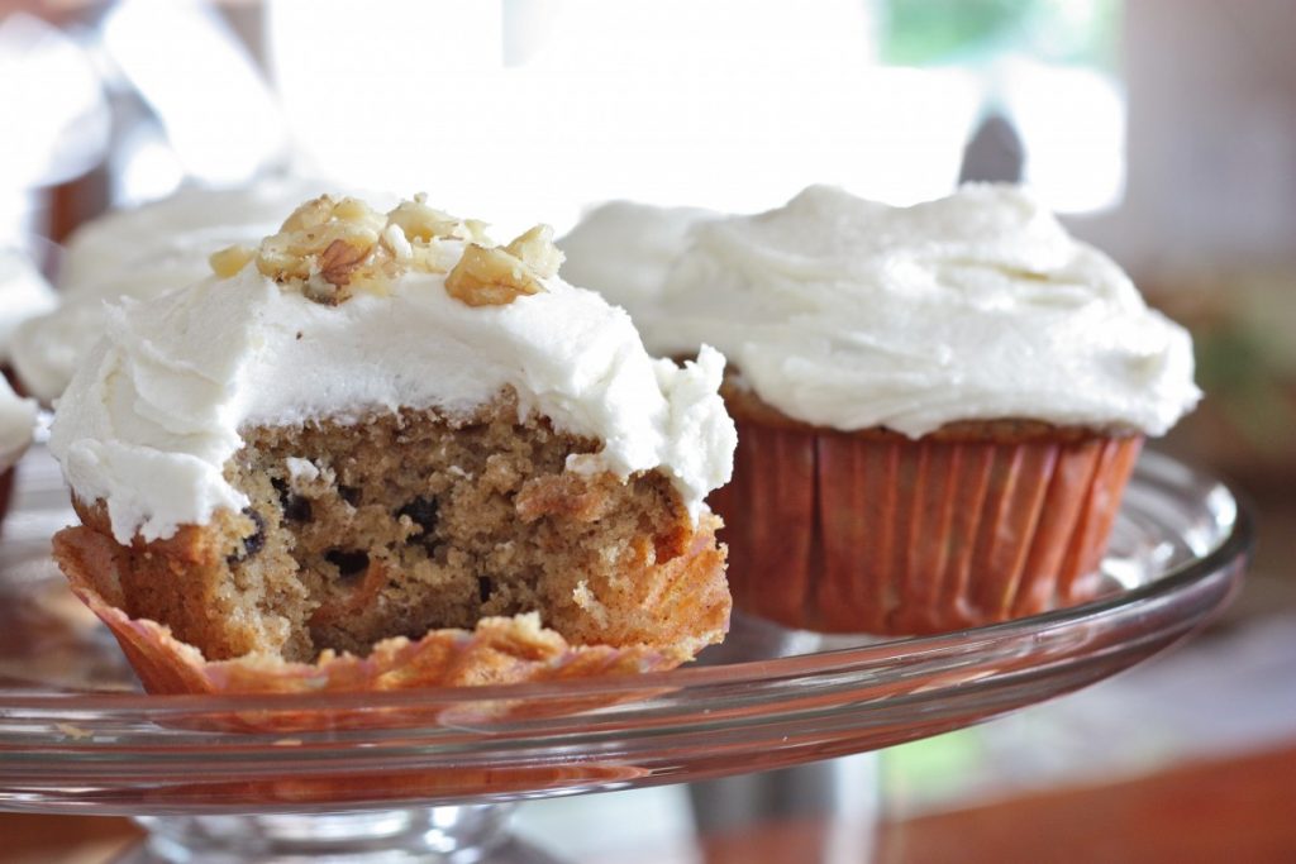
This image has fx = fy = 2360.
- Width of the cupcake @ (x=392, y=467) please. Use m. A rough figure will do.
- 0.07 m
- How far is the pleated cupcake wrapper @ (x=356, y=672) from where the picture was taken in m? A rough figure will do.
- 0.24 m
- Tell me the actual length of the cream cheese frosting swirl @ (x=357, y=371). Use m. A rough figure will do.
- 0.07 m
